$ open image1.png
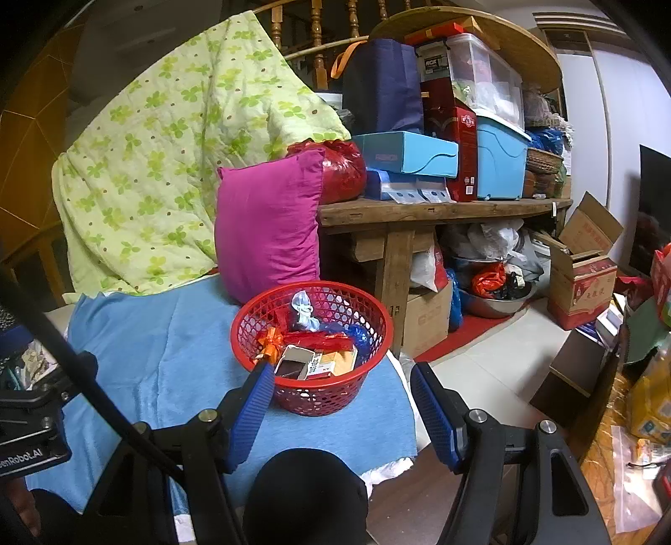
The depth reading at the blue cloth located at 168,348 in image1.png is 506 mm.
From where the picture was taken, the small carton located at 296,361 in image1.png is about 336 mm away.
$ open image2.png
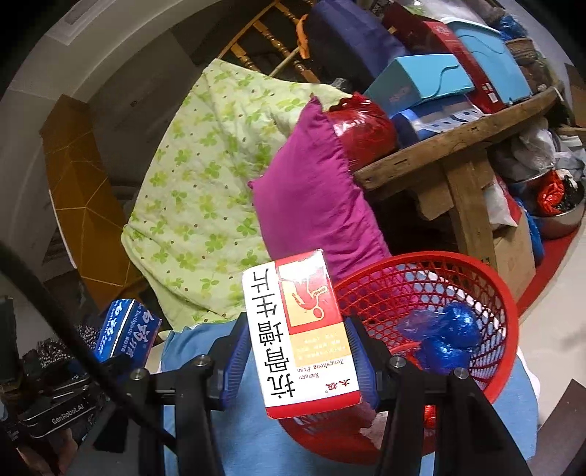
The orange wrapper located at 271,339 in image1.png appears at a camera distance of 380 mm.
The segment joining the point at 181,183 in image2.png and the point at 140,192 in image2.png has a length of 342 mm.
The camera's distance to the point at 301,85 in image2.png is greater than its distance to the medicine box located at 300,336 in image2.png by 511 mm.
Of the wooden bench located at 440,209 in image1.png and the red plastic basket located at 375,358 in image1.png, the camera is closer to the red plastic basket.
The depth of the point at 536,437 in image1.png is 61 mm.
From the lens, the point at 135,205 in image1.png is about 854 mm away.
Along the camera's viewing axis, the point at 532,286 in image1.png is 1191 mm out.
